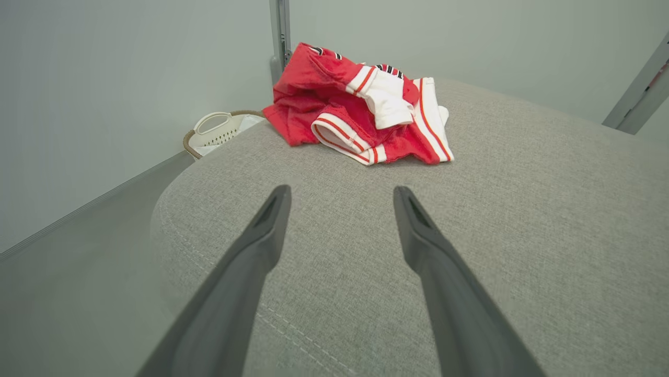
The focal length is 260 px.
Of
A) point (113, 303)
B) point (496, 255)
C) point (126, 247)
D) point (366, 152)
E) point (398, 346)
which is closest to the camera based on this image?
point (398, 346)

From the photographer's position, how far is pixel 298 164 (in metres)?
0.255

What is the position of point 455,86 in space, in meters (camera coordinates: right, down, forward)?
(0.196, -0.153, 0.408)

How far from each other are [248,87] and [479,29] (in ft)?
2.132

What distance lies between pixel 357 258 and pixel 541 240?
0.477ft

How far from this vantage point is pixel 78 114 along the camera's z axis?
0.456 m

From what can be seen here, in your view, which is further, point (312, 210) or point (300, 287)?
point (312, 210)

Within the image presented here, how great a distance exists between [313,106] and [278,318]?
0.200 meters

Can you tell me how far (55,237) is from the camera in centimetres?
48.3

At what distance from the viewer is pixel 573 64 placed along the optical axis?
54.8cm

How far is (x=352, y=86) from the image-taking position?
24.3cm

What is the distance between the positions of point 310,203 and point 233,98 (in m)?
0.658

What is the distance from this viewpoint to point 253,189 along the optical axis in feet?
0.766

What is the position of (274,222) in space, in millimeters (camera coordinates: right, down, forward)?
(-19, 13, 82)

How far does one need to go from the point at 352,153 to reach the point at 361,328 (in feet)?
0.520

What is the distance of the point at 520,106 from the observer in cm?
36.5

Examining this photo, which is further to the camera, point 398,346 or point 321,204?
point 321,204

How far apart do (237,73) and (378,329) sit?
77.0 centimetres

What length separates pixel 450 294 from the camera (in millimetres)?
64

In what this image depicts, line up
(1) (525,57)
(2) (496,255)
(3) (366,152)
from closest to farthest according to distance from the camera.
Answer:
(2) (496,255) < (3) (366,152) < (1) (525,57)

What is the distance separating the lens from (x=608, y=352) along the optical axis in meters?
0.142

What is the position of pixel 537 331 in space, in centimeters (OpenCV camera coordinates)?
(12.6, 9.4, 15.2)

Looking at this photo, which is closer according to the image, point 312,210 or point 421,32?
point 312,210
